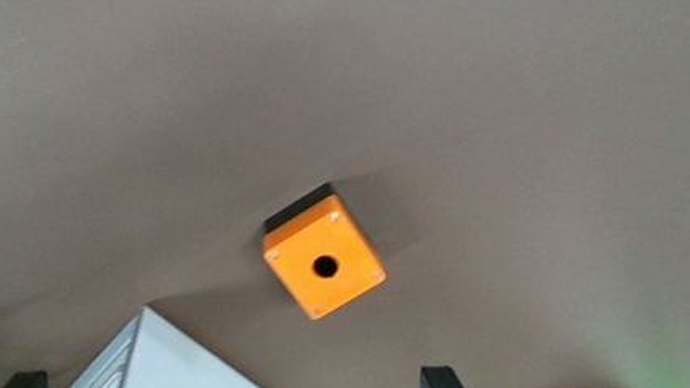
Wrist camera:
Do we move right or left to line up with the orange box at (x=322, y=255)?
It's right for the orange box at (x=322, y=255).
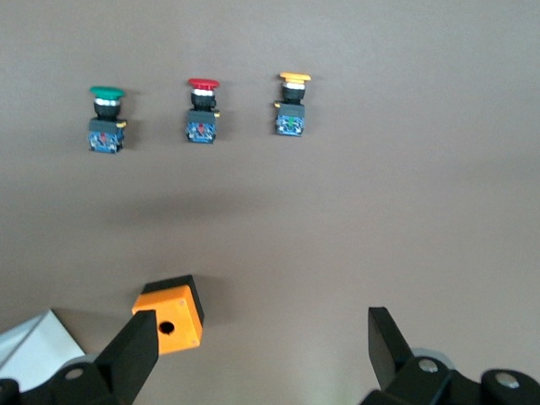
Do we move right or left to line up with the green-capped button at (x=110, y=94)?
It's left for the green-capped button at (x=110, y=94).
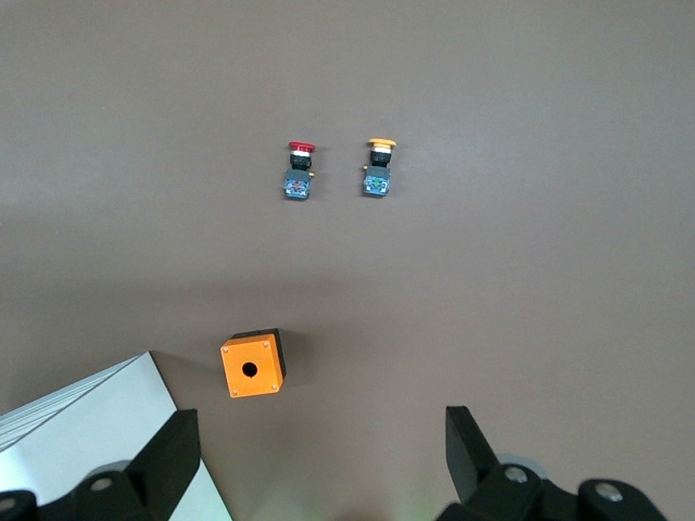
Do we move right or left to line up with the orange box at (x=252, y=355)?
It's left for the orange box at (x=252, y=355).
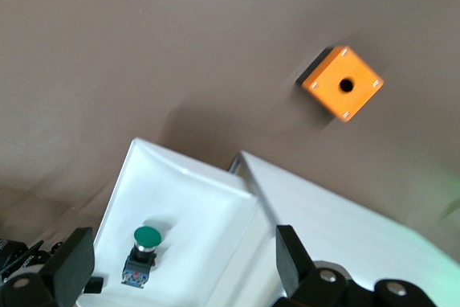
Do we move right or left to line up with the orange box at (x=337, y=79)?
It's right for the orange box at (x=337, y=79).
